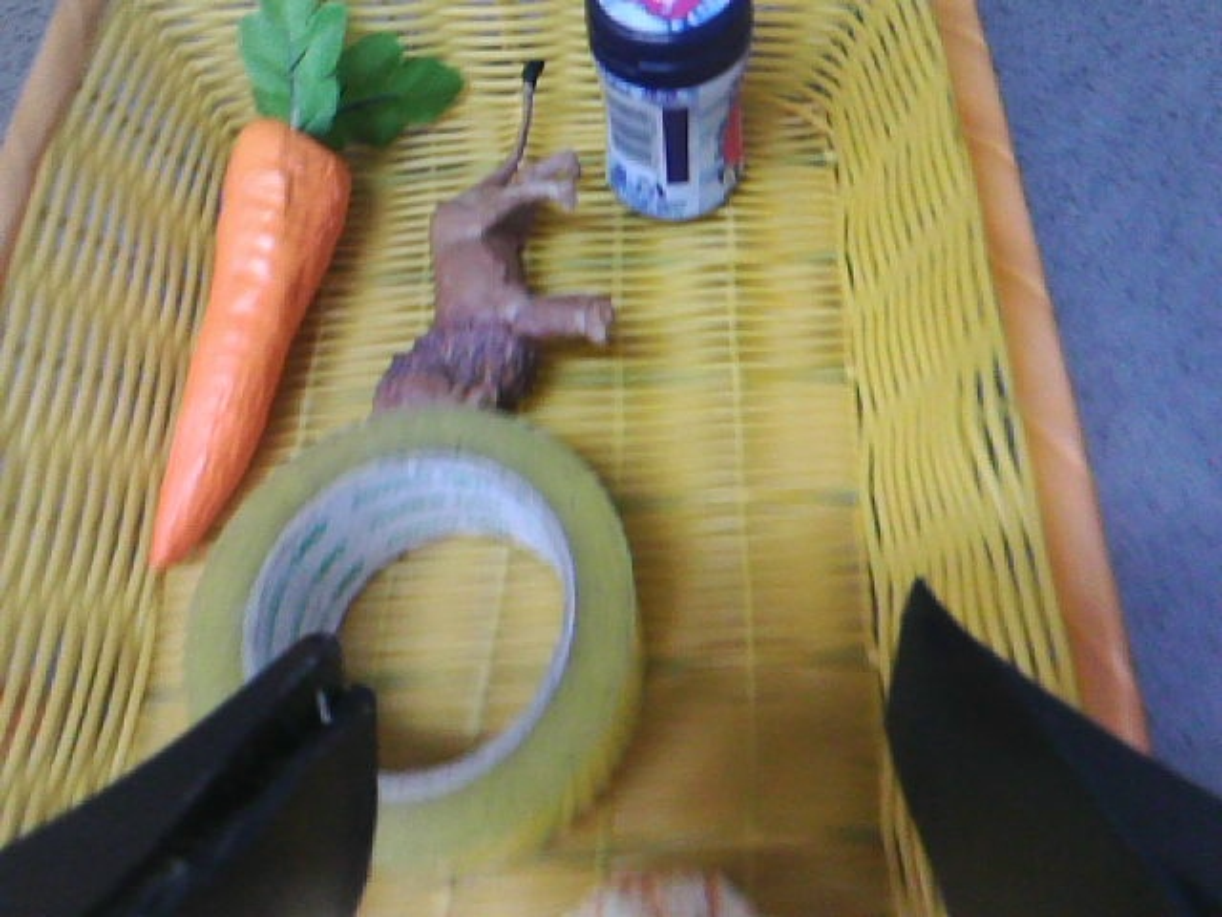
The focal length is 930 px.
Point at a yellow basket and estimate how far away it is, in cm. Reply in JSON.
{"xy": [821, 419], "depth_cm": 29.5}
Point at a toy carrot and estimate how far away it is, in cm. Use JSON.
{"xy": [325, 94], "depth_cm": 30.6}
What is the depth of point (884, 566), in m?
0.261
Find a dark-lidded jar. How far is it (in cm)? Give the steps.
Pixel: (669, 56)
Endpoints: (606, 109), (739, 109)
Apparent span = 739 - 606 = 133 px
Real span ≈ 4.1 cm
Depth = focal length × real span / apparent span = 930 × 4.1 / 133 = 28.7 cm
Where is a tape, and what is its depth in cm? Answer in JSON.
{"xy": [409, 478], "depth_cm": 25.2}
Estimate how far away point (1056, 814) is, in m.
0.077
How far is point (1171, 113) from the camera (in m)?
0.351
